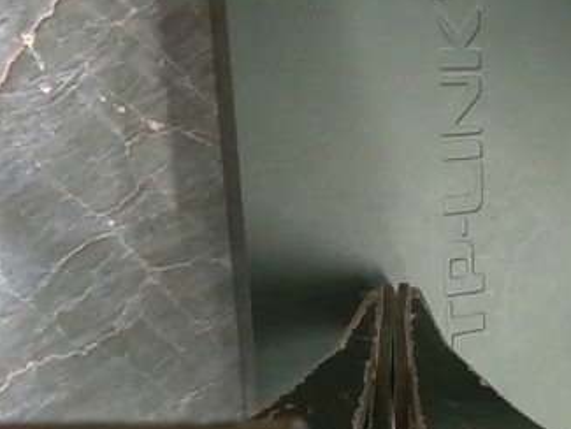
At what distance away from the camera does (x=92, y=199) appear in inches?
6.20

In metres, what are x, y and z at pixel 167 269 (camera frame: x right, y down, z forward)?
(-0.026, 0.013, 0.165)

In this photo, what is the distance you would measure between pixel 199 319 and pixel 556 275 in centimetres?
8.7

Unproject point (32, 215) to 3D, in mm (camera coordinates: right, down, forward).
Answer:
(-52, 0, 155)

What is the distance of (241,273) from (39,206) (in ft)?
0.146

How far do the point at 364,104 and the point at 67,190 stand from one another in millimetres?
66

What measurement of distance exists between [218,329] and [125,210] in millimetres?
36

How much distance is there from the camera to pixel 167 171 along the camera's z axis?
0.162m

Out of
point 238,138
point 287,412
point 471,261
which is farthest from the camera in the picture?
point 471,261

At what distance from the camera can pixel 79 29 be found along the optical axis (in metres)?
0.152

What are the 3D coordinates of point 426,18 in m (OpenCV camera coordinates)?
(0.030, -0.041, 0.143)

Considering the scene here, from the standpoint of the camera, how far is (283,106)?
0.135 m

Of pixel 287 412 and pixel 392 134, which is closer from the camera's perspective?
pixel 287 412

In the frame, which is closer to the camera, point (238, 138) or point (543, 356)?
point (238, 138)

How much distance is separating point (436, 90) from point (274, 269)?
51 mm

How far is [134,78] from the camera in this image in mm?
156

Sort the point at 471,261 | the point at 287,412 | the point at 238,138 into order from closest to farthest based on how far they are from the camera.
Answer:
the point at 287,412 → the point at 238,138 → the point at 471,261

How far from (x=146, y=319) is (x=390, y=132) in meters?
0.071

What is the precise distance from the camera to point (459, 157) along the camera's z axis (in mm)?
150

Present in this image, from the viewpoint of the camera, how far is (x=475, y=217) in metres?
0.154

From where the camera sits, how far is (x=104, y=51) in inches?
6.06

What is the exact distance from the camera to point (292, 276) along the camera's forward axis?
0.145m

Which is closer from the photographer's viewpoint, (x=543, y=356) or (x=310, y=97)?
(x=310, y=97)
